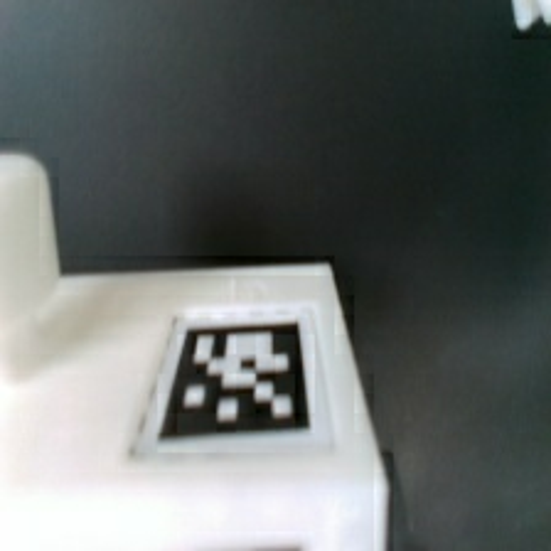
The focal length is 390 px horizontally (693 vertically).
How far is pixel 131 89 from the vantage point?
9.2 centimetres

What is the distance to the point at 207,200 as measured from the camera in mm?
96

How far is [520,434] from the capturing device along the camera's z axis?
105 mm

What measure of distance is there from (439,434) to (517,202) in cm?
3.9

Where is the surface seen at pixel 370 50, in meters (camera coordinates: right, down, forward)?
(0.021, -0.029, 0.090)

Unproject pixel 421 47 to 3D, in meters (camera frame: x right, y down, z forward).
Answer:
(0.033, -0.029, 0.090)

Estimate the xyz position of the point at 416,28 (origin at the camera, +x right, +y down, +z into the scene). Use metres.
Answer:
(0.031, -0.031, 0.089)

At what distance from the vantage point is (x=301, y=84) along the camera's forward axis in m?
0.091

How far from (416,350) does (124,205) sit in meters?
0.077

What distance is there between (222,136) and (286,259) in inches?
0.91

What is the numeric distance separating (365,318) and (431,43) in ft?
0.131

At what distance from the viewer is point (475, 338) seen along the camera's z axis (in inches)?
3.96

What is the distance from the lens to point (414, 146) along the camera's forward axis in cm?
9.3

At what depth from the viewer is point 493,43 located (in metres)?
0.089

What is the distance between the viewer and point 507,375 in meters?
0.102

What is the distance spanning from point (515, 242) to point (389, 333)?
33 millimetres

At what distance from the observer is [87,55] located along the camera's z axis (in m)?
0.091

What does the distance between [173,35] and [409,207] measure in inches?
2.39
